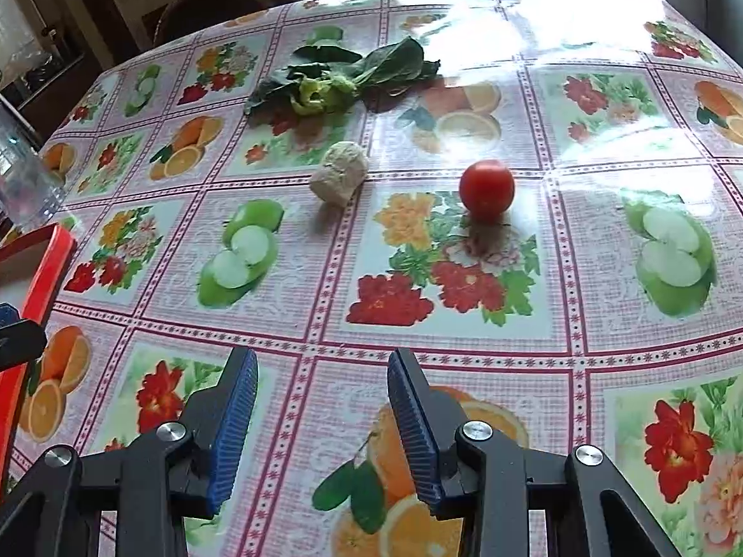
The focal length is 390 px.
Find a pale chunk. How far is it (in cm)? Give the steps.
Location: (339, 172)
Edges: (321, 199), (359, 146)
Size in the image = √((359 − 321)² + (199 − 146)²) = 65 px
Physical size ≈ 4.1 cm
Depth = focal length × physical size / size in the image = 390 × 4.1 / 65 = 24.6 cm
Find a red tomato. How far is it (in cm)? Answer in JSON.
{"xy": [486, 188], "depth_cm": 18.8}
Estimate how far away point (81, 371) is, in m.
0.217
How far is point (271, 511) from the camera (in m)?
0.137
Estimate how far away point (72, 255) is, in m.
0.312
